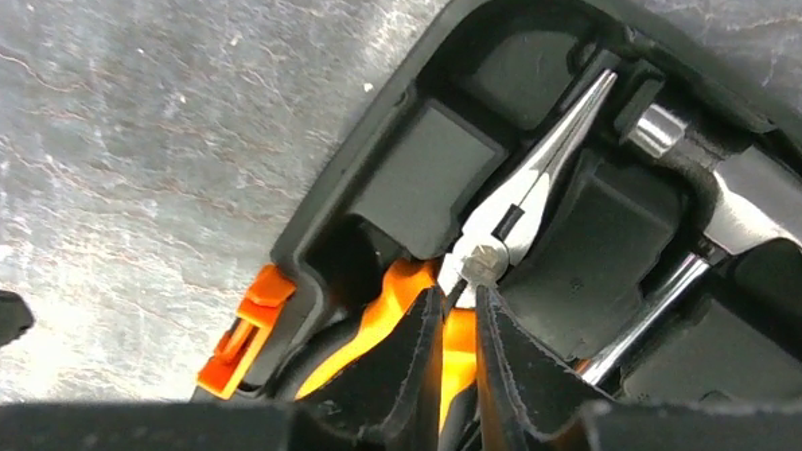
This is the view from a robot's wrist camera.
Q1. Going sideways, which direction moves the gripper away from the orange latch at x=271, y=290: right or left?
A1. Right.

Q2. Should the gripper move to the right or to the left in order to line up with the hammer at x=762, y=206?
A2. Right.

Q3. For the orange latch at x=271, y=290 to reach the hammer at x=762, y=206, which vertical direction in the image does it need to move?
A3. Up.

